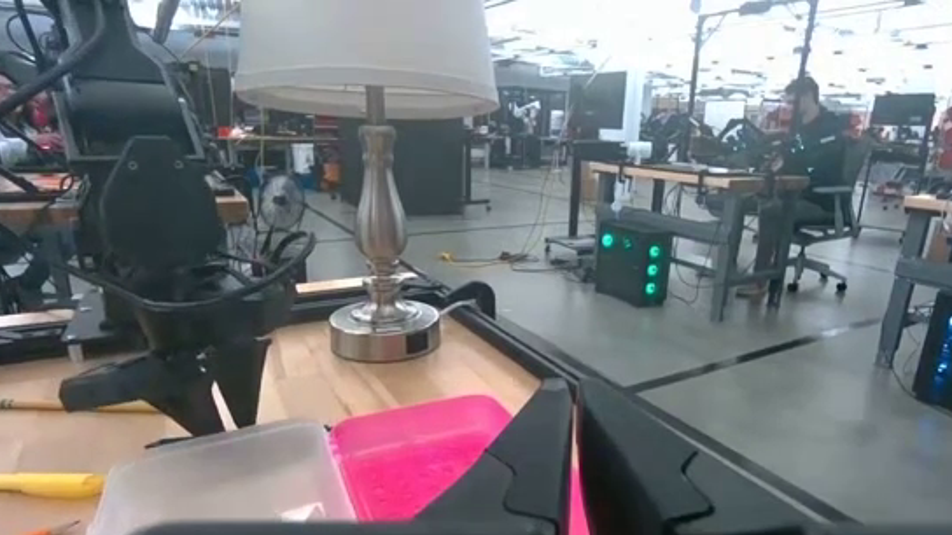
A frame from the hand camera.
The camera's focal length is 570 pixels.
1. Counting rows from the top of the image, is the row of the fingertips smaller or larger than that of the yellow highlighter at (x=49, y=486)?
smaller
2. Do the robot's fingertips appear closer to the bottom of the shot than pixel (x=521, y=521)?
no
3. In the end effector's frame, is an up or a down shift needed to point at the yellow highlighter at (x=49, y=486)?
down
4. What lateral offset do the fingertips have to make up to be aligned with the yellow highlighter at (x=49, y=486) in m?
0.34 to the left
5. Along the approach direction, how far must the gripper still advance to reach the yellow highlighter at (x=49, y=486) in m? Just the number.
0.22
